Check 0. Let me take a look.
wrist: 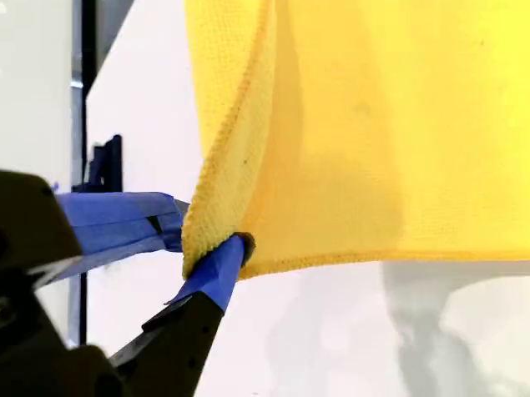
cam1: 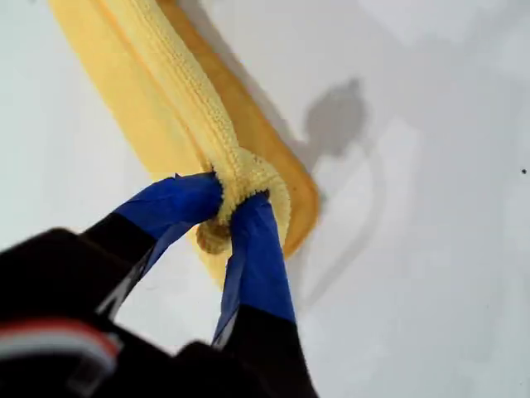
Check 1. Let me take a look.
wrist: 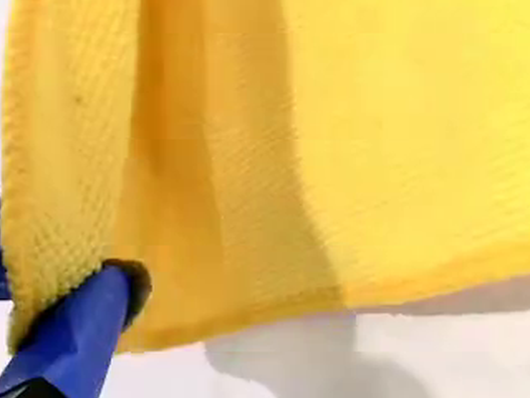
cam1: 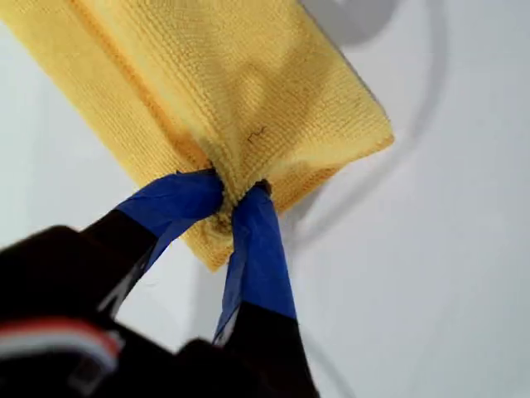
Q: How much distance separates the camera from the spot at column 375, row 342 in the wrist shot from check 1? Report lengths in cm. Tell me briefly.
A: About 17.0 cm from the camera.
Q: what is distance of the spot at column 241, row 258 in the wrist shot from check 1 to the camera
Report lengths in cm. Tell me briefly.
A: Approximately 18.2 cm.
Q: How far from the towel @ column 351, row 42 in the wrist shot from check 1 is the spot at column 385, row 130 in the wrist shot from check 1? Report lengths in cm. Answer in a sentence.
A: I get 2.1 cm.
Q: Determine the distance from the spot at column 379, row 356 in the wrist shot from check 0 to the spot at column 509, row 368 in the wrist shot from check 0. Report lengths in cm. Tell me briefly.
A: About 7.6 cm.
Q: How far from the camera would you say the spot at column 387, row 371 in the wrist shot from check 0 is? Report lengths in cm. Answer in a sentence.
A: Its depth is about 23.6 cm.
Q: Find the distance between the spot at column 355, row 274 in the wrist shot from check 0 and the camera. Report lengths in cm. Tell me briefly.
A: Approximately 25.9 cm.
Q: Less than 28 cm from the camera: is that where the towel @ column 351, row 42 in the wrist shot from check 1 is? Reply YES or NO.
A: YES.
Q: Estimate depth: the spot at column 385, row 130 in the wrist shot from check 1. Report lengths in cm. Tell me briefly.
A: Around 16.3 cm.
